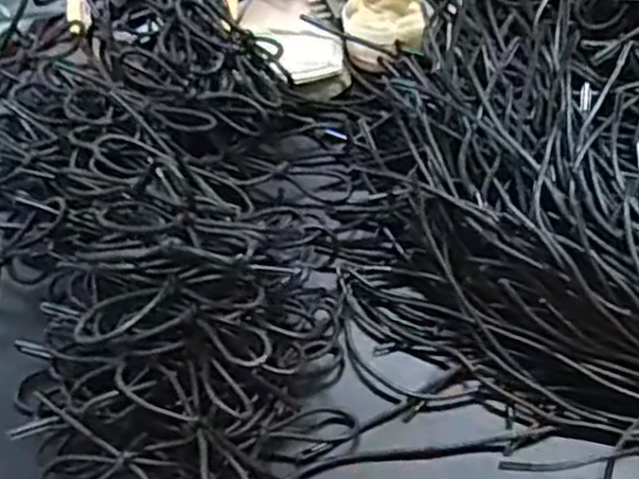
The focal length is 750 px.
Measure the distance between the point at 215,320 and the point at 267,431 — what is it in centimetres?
5.0

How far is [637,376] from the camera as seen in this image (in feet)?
0.963

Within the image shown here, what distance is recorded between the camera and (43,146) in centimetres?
38.4

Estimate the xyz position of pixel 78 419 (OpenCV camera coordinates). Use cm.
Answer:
(-9.3, 7.2, 30.7)

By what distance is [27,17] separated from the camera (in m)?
0.454

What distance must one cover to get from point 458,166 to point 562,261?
0.069 meters

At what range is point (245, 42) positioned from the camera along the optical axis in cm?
39.5

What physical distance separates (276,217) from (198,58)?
0.094 m

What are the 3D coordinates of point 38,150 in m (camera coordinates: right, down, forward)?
(-0.130, -0.041, 0.381)

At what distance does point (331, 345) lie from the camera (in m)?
0.328

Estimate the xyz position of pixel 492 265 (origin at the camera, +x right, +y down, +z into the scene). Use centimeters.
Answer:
(7.5, 1.1, 31.8)

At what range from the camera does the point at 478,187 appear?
331 mm

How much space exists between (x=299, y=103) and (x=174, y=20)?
0.072m

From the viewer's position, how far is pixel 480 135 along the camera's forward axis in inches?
13.34

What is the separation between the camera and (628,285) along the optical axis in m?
0.285

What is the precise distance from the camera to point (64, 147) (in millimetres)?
376
